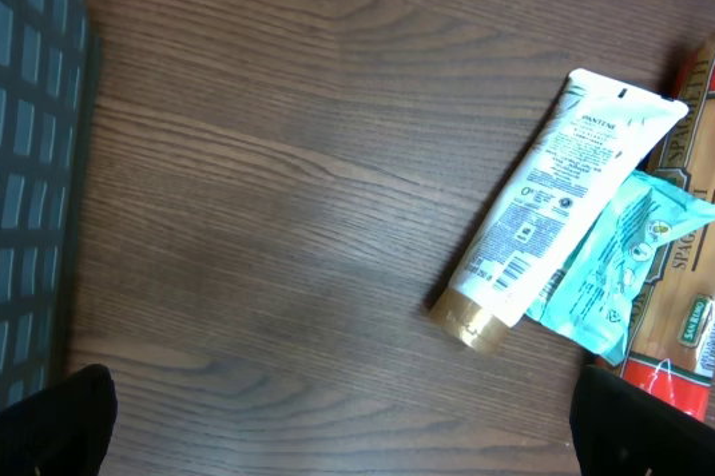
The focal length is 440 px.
lateral delta fingertips to the small barcode at pixel column 516, row 266
right by 11.4 centimetres

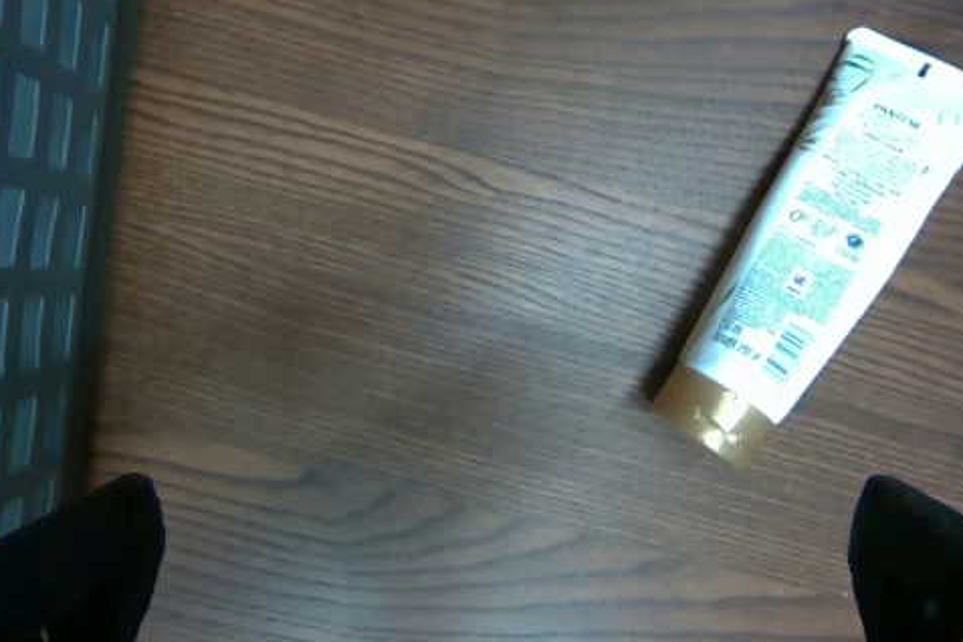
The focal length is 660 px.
lateral delta fingertips to the white tube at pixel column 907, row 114
right by 18.3 centimetres

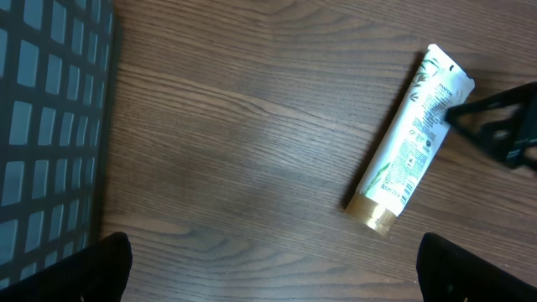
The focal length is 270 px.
lateral delta fingertips to the white tube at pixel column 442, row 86
right by 18.4 centimetres

